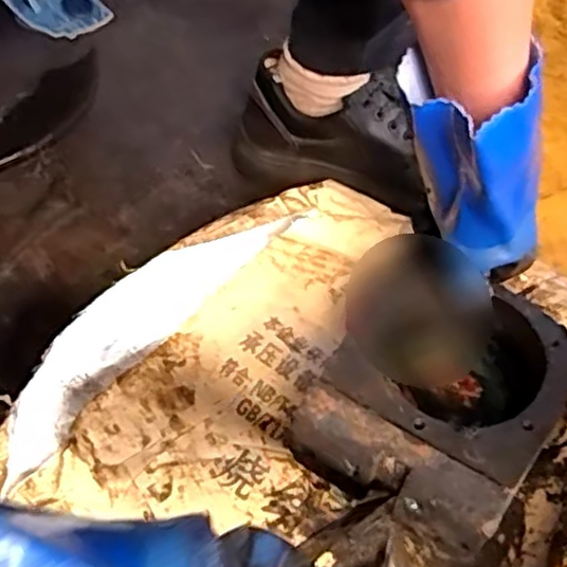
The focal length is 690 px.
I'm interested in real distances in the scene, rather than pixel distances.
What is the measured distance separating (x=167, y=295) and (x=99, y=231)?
0.105m

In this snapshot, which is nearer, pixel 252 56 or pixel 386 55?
pixel 386 55

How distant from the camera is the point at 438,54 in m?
0.385

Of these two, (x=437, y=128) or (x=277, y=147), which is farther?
(x=277, y=147)

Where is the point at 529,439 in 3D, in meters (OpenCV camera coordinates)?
(0.163, 0.103, 0.438)

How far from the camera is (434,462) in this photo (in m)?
0.422

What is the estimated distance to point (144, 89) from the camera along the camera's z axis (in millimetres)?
761

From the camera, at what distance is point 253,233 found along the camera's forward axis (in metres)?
0.586

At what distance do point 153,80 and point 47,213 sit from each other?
209mm

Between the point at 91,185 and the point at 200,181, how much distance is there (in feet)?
0.330

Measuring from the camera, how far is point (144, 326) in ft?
1.897

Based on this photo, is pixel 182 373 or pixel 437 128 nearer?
pixel 437 128

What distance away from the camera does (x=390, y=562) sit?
1.522 ft

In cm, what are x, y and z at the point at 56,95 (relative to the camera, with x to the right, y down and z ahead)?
(-18.8, -15.6, 60.7)

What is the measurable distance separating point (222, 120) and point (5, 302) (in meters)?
0.291

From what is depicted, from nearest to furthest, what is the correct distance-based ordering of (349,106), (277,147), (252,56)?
(349,106), (277,147), (252,56)

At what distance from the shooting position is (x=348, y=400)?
450 millimetres

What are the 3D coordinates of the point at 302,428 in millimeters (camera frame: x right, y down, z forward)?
(13, 98, 456)

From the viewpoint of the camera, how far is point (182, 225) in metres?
0.650

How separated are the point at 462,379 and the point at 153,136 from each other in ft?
1.304

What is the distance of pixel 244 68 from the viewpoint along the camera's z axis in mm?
780

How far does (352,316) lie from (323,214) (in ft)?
0.311

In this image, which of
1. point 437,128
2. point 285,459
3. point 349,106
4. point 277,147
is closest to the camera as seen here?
point 437,128
